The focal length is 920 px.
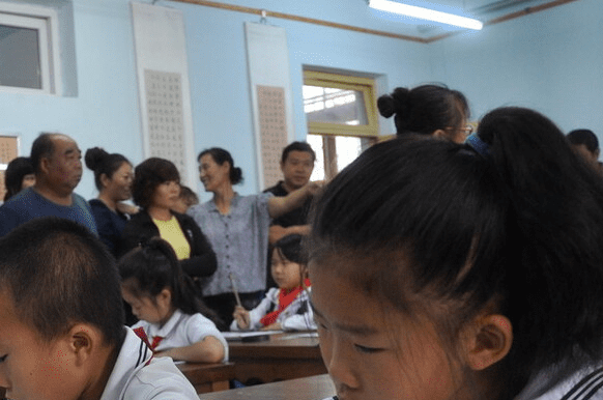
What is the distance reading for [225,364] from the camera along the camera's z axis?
2.72 meters

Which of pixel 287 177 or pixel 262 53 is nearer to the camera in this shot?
pixel 287 177

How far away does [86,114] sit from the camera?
5.87m

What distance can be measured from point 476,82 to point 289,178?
12.5ft

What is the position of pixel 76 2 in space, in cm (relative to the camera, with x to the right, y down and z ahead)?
(-146, -128, 594)

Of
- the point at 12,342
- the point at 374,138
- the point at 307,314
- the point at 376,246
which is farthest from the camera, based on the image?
the point at 374,138

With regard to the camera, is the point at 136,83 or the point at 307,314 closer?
the point at 307,314

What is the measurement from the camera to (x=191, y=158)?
21.3 feet

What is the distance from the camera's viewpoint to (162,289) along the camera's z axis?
3.22 meters

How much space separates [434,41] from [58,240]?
7967 mm

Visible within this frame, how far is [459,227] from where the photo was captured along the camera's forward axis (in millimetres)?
761

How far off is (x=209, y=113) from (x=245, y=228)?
1994 mm

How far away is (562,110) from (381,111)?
5326 mm

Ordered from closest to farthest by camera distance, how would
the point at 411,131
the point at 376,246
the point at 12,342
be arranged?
the point at 376,246
the point at 12,342
the point at 411,131

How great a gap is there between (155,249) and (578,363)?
2.59 meters

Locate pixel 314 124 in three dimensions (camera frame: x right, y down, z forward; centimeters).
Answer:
(10, -62, 782)

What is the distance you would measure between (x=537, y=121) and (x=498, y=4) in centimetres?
784

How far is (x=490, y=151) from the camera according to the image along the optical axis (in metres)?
0.80

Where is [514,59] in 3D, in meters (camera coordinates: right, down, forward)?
(1.82, -1.20, 8.37)

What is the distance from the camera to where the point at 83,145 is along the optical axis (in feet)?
19.2

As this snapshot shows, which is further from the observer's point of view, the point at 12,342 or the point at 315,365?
the point at 315,365

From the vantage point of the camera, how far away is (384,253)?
29.7 inches

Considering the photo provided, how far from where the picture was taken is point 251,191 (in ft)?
22.6
